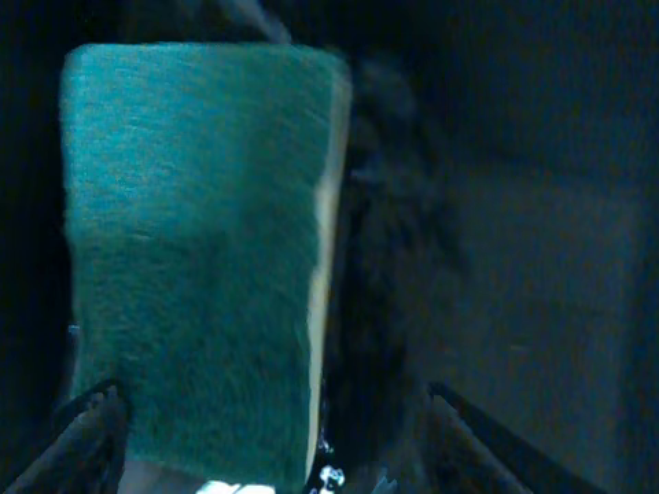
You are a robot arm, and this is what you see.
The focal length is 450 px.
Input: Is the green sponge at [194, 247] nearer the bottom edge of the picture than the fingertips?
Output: no
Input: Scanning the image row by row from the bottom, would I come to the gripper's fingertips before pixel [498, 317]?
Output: yes
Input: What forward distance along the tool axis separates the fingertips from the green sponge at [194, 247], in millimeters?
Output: ~11 mm
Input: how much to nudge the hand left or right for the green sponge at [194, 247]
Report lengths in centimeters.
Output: left by 1.5 cm
